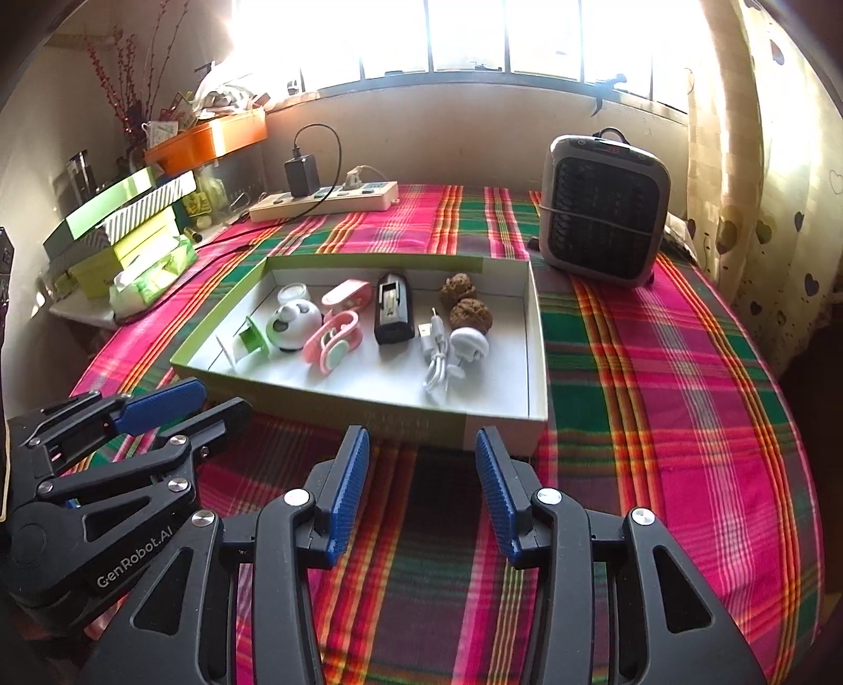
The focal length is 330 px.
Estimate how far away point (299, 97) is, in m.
0.496
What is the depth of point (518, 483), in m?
0.083
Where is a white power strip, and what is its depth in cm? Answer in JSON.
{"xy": [379, 196], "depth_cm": 42.0}
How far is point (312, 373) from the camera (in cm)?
21.2
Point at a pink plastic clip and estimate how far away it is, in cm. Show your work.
Position in the image: (341, 334)
Endpoints: (309, 363), (358, 316)
Size in pixels = sqrt((358 - 309)**2 + (363 - 316)**2) = 68 px
Actual size ~ 4.7 cm
Distance = focal length * actual size / size in pixels = 330 * 4.7 / 68 = 22.8 cm
